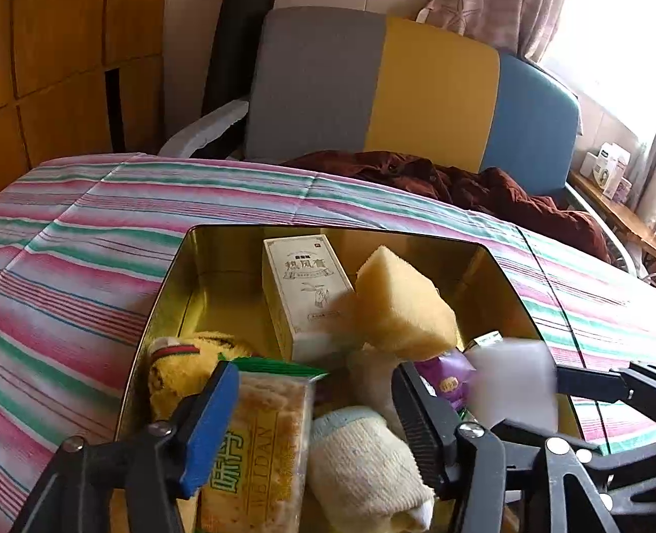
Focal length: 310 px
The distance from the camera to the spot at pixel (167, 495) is 4.7cm.
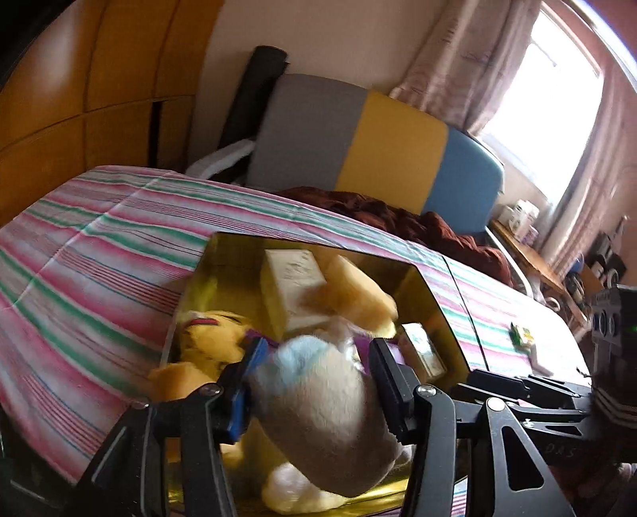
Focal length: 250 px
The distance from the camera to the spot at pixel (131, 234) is 29.1cm.
